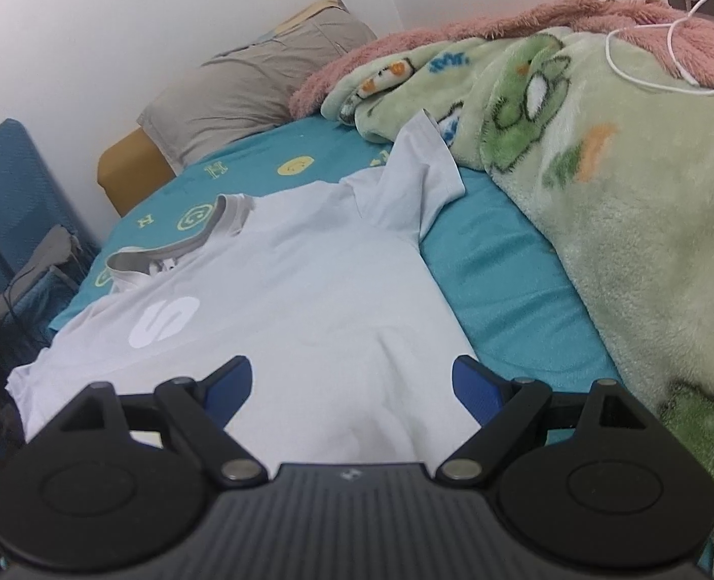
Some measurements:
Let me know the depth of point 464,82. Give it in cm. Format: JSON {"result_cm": 45.3}
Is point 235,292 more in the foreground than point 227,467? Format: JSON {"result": false}
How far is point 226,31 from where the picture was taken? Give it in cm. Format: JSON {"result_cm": 91.1}
